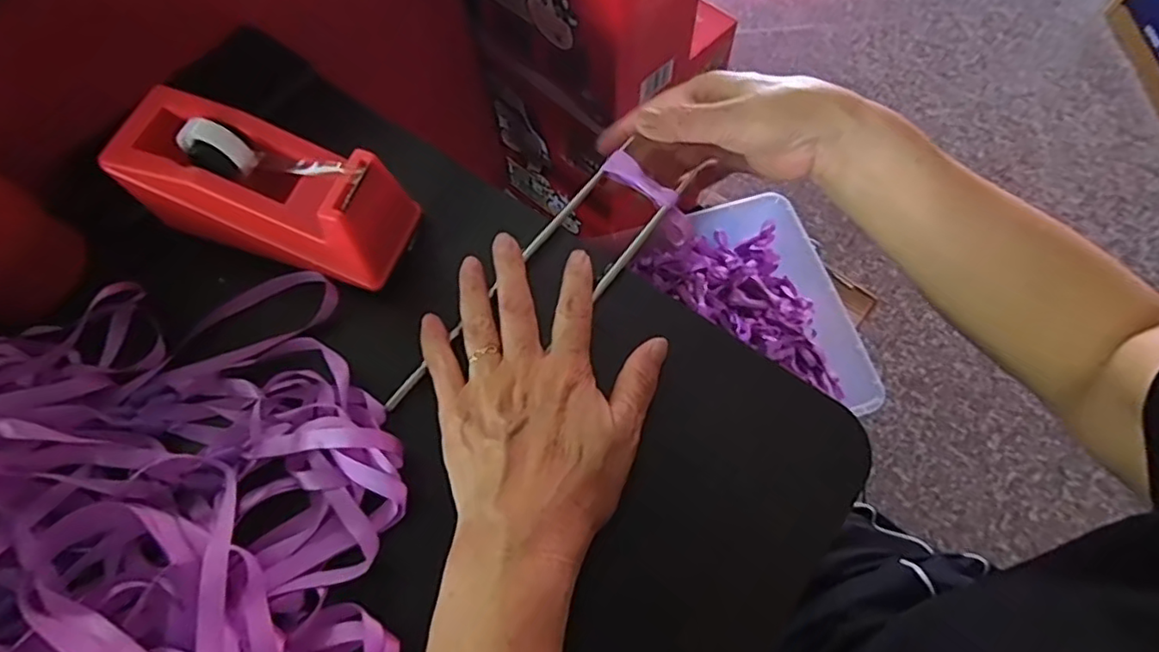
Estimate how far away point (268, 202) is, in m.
0.32
